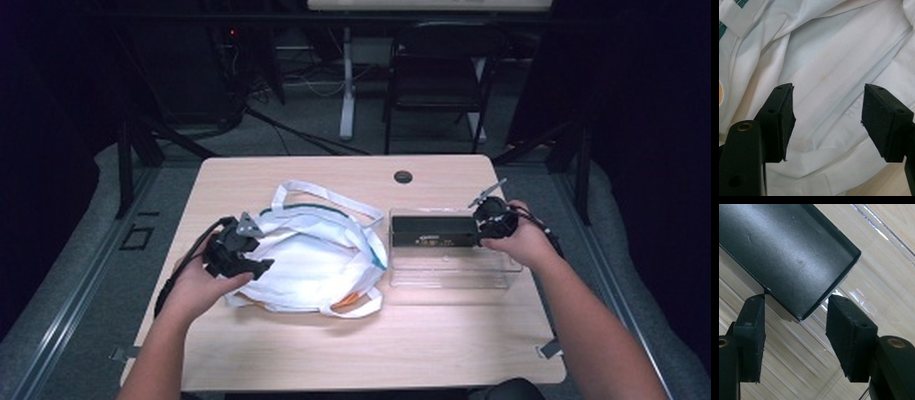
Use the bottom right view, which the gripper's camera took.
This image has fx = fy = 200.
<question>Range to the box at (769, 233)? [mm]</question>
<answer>Depth: 97 mm.</answer>
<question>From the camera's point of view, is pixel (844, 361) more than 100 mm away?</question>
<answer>No.</answer>
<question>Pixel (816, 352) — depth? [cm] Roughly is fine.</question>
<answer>Around 16 cm.</answer>
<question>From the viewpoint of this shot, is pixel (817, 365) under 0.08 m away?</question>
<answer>No.</answer>
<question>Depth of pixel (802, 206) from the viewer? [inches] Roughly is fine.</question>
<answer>Approximately 4 in.</answer>
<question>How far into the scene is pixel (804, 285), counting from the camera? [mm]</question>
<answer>I'd estimate 102 mm.</answer>
